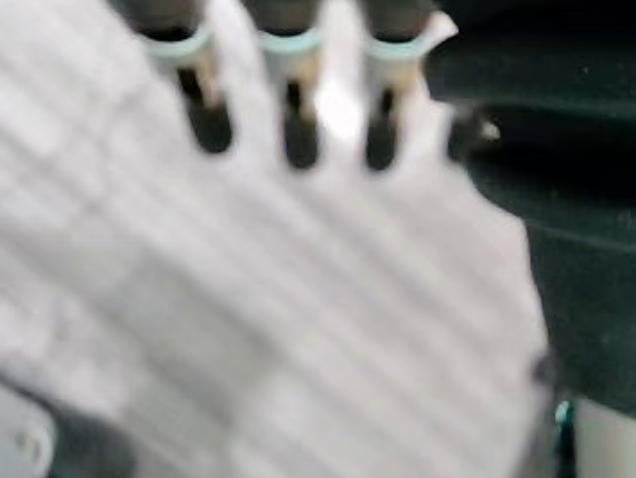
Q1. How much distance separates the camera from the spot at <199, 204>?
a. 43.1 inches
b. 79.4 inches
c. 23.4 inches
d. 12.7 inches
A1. c. 23.4 inches

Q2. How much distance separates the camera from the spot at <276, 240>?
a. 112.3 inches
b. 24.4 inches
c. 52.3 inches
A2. b. 24.4 inches

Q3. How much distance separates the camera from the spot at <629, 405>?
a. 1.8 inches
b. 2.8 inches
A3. b. 2.8 inches

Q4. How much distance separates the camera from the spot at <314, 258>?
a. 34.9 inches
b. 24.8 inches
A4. b. 24.8 inches

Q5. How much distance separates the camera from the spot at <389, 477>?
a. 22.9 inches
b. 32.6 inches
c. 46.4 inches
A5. a. 22.9 inches

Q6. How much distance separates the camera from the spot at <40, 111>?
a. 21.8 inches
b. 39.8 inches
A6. a. 21.8 inches

